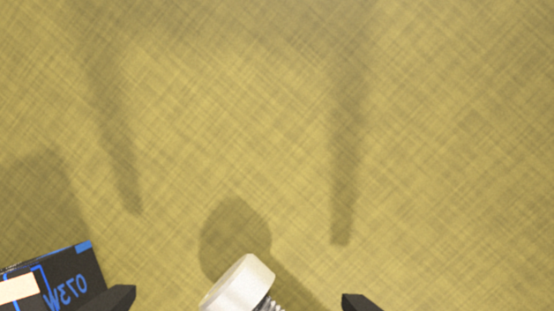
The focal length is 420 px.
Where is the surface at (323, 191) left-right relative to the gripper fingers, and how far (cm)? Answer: 3.3 centimetres to the right, more or less.
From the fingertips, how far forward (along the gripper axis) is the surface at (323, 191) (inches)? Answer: The surface at (323, 191): 0.8 inches.
